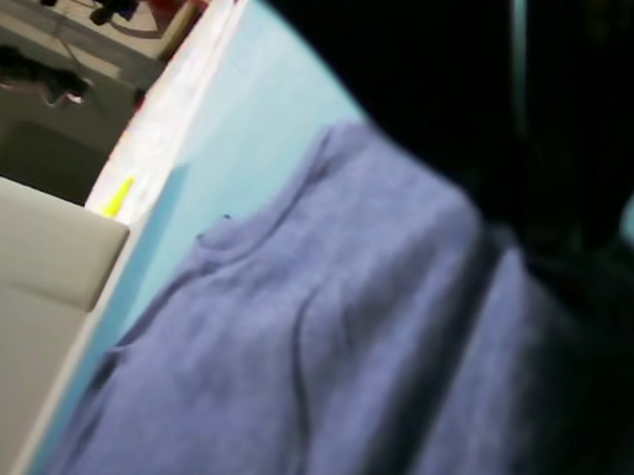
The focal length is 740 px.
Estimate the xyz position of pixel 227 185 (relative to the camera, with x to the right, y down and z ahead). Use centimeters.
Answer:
(-6.2, -3.8, 55.8)

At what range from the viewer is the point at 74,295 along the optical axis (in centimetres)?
84.0

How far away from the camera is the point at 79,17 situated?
6.395 feet

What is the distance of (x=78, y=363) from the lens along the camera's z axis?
79.7 centimetres

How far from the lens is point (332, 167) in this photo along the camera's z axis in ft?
1.127

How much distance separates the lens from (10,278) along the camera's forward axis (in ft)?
2.687

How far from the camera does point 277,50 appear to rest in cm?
62.7

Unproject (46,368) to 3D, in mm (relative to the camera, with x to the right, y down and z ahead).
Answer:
(-234, 113, 807)

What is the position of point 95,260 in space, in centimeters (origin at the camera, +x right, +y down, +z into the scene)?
(-21.4, 1.8, 85.9)

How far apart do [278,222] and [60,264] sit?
51.7cm

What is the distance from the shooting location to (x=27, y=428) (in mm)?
785

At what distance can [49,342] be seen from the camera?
816 mm

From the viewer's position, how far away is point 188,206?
2.140 ft
